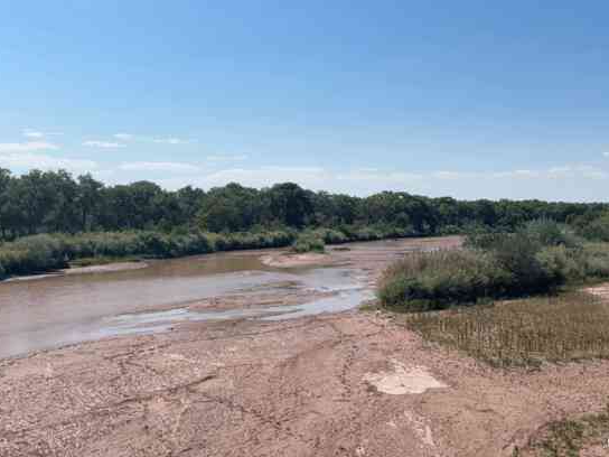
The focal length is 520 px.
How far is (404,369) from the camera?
12.8 metres

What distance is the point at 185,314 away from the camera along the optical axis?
23.1 metres

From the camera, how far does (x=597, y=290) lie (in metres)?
24.5

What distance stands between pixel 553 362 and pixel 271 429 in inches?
295

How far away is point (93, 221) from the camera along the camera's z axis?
69309mm

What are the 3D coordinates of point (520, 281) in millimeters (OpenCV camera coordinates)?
(10566, 2610, 24900)

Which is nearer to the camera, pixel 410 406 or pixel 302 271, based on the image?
pixel 410 406

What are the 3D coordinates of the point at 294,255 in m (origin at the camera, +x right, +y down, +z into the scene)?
(-0.94, 2.77, 52.18)

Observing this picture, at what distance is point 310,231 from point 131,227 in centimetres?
2569

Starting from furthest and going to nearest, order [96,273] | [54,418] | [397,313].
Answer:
[96,273], [397,313], [54,418]

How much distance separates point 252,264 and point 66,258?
16.6 m

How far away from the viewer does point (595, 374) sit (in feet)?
38.2

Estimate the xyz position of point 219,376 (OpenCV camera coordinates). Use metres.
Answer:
(-2.09, 3.68, 12.90)

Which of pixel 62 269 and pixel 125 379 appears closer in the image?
pixel 125 379

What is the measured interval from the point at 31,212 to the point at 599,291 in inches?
2223

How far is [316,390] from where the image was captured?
11.7m

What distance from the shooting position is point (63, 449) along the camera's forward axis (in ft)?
30.3

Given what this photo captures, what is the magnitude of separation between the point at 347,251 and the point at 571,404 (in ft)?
173

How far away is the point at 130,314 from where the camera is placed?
23652 mm

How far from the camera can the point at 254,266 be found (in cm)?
4689

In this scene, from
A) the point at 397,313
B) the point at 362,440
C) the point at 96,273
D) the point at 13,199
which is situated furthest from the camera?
the point at 13,199

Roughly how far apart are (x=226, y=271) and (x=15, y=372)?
28.0 m

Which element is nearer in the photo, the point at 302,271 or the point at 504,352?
the point at 504,352
